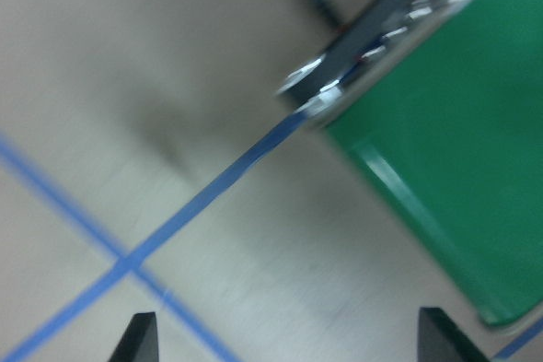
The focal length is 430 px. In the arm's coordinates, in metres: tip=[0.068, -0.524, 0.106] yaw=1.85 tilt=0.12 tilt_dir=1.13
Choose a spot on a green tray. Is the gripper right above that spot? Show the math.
Green tray: at (444, 136)
Going straight down, the gripper lands at: (255, 222)
Error right in the picture: about 0.100 m
Error up in the picture: about 0.057 m
Picture right, in the arm's axes = (cos(yaw), sin(yaw)) = (cos(1.85), sin(1.85)) = (-0.276, 0.961)
Picture up, in the arm's axes = (-sin(yaw), cos(yaw)) = (-0.961, -0.276)
Move = error right * picture right + error up * picture up = 0.100 * (-0.276, 0.961) + 0.057 * (-0.961, -0.276) = (-0.082, 0.080) m
Target = tip + move = (0.068, -0.524) + (-0.082, 0.080) = (-0.014, -0.444) m
Length of the move = sqrt((-0.082)^2 + 0.080^2) = 0.115 m
Lined up (within 0.02 m)? 0.115 >= 0.02, so no
